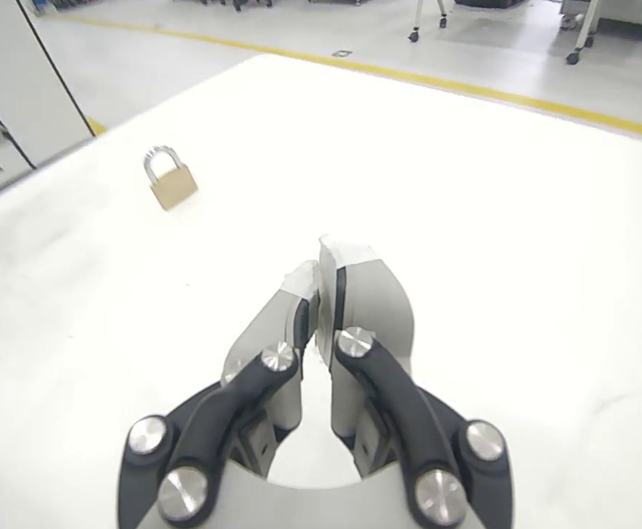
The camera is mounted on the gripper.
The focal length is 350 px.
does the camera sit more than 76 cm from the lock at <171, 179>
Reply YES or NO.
NO

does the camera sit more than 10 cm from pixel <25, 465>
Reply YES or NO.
YES

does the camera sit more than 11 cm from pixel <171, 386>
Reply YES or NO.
YES

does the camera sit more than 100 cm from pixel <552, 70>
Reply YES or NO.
YES

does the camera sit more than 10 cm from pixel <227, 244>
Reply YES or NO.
YES

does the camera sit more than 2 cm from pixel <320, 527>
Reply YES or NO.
YES

